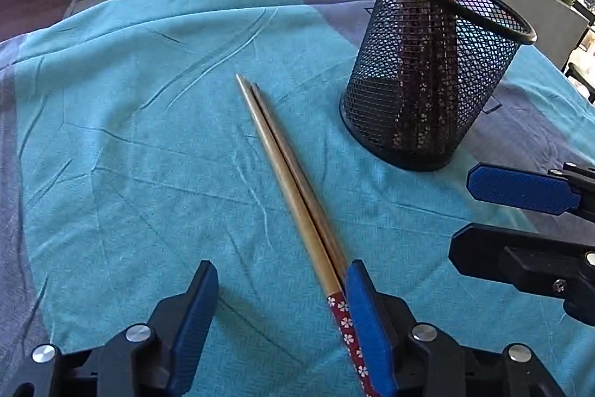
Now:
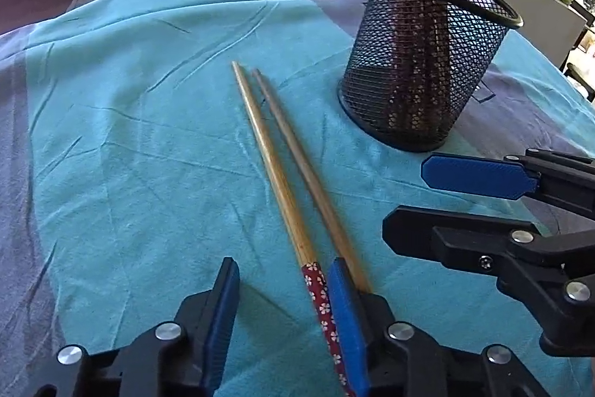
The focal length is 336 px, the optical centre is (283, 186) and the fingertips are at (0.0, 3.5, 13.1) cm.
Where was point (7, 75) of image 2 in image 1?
out of view
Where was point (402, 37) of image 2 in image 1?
[409, 52]
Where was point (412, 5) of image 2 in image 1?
[420, 18]
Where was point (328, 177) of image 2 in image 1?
[330, 202]
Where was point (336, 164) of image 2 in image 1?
[338, 188]
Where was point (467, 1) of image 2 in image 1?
[479, 15]
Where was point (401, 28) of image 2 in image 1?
[408, 43]
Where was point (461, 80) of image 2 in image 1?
[468, 97]
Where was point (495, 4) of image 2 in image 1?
[507, 16]
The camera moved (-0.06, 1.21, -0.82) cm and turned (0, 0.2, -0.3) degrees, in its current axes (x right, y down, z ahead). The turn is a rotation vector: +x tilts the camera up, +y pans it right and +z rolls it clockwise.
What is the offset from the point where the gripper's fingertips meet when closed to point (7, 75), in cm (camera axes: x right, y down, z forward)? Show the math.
Same point in image 1: out of view, so can't triangulate
Estimated depth ≈ 16.2 cm
Right of the camera ≈ -19.0 cm
Down from the camera ≈ -7.6 cm
From the fingertips = (right, down, depth) − fingertips = (-19.0, -7.6, 16.2) − (0.0, 3.5, 13.1) = (-19.0, -11.1, 3.1) cm
If I closed now, would that point be between the fingertips? no
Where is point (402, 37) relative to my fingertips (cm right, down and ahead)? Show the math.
Same point in image 1: (409, 52)
Lens distortion: too large to triangulate
Estimated depth ≈ 14.7 cm
Right of the camera ≈ 5.9 cm
Down from the camera ≈ -7.4 cm
From the fingertips = (right, down, depth) − fingertips = (5.9, -7.4, 14.7) − (0.0, 3.5, 13.1) = (5.9, -10.9, 1.6) cm
If I closed now, would that point be between the fingertips? no
